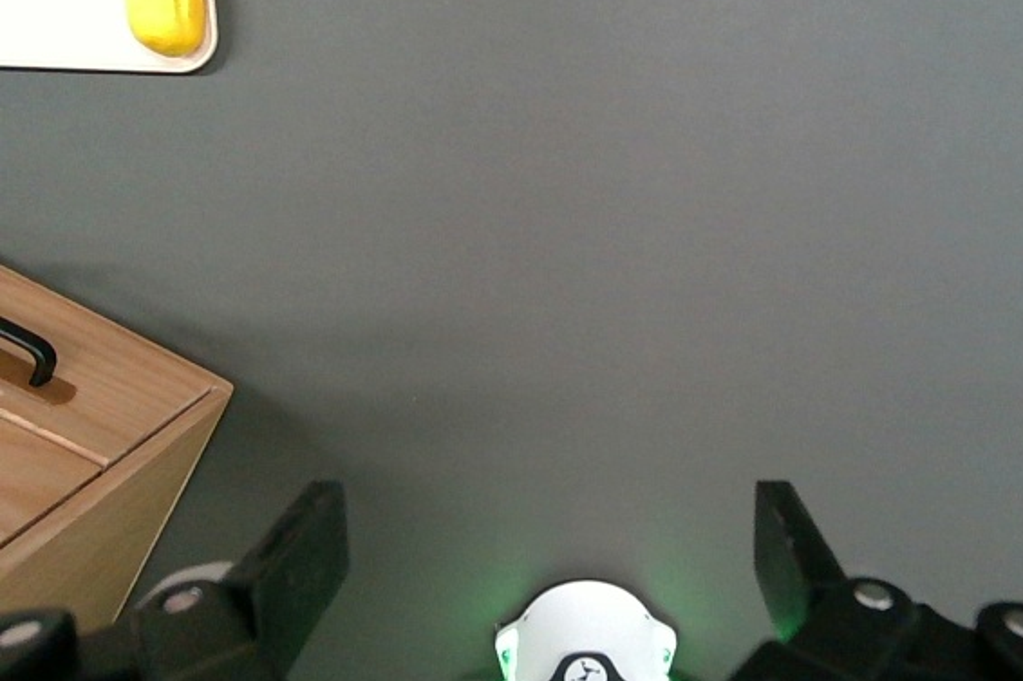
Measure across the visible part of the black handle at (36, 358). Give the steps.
Actual size ≈ 5.6 cm
Edges: (12, 320), (51, 381)
Apparent size = √((51 − 12)² + (381 − 320)²) = 72 px
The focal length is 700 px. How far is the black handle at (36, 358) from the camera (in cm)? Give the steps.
Depth = focal length × actual size ÷ apparent size = 700 × 5.6 ÷ 72 = 54.4 cm
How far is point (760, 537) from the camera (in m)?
0.137
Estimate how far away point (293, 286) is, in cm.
64.4
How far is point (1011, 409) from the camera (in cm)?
70.0
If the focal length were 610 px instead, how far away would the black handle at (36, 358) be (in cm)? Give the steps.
Depth = focal length × actual size ÷ apparent size = 610 × 5.6 ÷ 72 = 47.4 cm
